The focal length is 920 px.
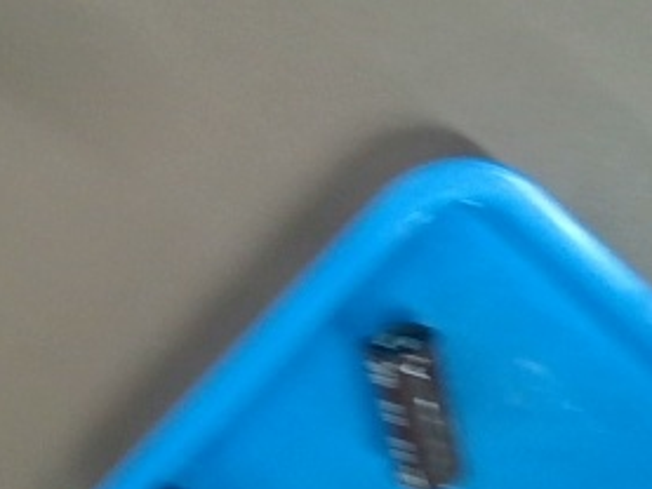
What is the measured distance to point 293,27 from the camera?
0.33 metres

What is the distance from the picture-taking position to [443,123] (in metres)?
0.35

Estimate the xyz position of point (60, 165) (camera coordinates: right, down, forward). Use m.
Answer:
(-0.103, -0.031, 0.344)

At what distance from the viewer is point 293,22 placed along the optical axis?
0.33 metres

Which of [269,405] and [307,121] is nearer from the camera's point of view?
[307,121]

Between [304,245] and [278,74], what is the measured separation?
67 millimetres

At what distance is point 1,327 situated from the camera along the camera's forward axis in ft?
1.19

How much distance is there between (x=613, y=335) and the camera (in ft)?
1.22

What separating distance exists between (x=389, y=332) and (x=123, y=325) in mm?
107

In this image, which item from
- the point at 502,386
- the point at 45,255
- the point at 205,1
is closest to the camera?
the point at 205,1

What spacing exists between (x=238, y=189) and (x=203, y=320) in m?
0.06

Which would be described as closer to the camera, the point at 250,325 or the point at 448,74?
the point at 448,74

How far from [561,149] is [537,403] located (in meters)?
0.10

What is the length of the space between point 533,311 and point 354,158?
94 mm

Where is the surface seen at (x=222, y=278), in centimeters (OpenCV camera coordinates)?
(-4.2, 1.4, 36.1)

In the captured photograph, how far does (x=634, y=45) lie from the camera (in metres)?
0.34

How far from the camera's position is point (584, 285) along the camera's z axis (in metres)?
0.34

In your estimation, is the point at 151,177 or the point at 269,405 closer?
the point at 151,177

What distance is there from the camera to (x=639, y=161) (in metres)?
0.36

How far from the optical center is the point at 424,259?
0.36 metres

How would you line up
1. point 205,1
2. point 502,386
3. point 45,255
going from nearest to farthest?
point 205,1, point 45,255, point 502,386

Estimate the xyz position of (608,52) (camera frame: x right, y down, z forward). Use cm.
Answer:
(10.0, -6.9, 34.4)

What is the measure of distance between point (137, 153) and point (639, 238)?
195 mm
